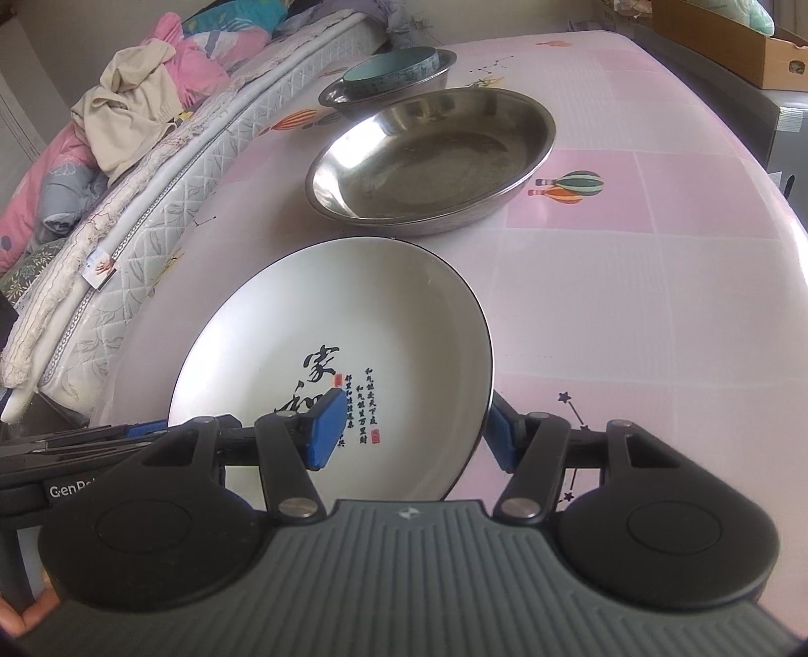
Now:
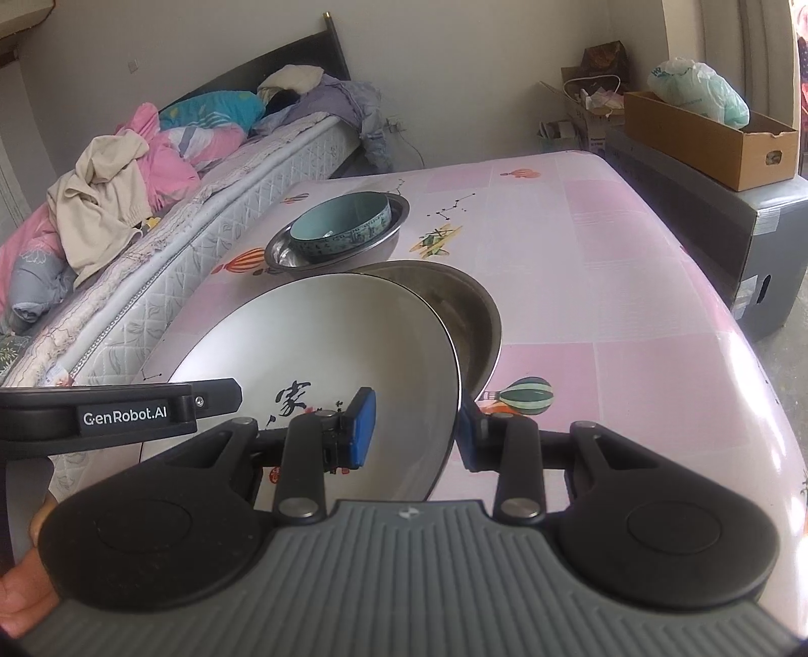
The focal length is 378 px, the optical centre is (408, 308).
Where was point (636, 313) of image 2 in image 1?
[668, 137]
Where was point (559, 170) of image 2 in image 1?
[591, 42]
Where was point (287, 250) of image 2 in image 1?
[342, 96]
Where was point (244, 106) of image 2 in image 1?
[265, 11]
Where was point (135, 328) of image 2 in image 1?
[175, 209]
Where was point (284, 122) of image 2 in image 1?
[309, 21]
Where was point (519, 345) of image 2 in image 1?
[569, 150]
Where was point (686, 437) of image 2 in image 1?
[724, 225]
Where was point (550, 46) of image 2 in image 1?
out of view
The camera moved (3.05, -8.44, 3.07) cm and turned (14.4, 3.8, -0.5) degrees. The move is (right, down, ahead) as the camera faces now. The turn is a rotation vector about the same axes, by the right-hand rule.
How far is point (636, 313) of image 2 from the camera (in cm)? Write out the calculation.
Same point in image 1: (668, 137)
Lens distortion: too large to triangulate
Depth ~ 26.3 cm
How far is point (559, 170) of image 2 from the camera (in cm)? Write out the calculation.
Same point in image 1: (591, 42)
Lens distortion: too large to triangulate
Depth ~ 50.5 cm
